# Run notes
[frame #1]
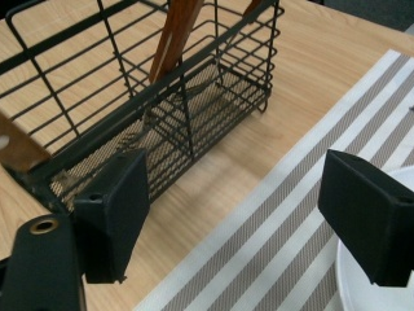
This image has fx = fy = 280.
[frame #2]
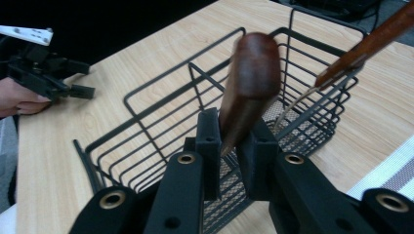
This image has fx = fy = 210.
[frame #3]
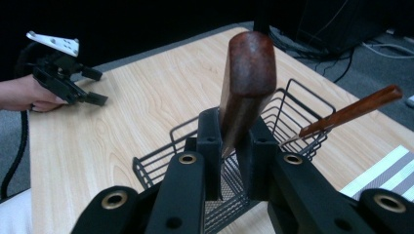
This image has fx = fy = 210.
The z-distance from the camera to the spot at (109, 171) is 35 centimeters.
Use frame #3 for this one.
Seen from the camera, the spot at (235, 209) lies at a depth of 26 centimeters.
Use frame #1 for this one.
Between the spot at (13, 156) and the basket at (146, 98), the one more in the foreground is the spot at (13, 156).
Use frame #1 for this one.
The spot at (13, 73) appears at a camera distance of 37 centimeters.
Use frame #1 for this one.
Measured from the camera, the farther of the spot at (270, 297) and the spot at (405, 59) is the spot at (405, 59).
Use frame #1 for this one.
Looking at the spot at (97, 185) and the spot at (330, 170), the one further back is the spot at (330, 170).
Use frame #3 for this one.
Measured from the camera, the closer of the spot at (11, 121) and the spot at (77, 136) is the spot at (77, 136).
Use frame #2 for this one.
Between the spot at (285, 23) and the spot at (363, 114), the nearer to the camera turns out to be the spot at (363, 114).
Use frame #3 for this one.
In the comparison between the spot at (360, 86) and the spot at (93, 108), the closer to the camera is the spot at (93, 108).
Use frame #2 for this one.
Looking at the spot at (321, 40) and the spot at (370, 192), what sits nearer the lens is the spot at (370, 192).
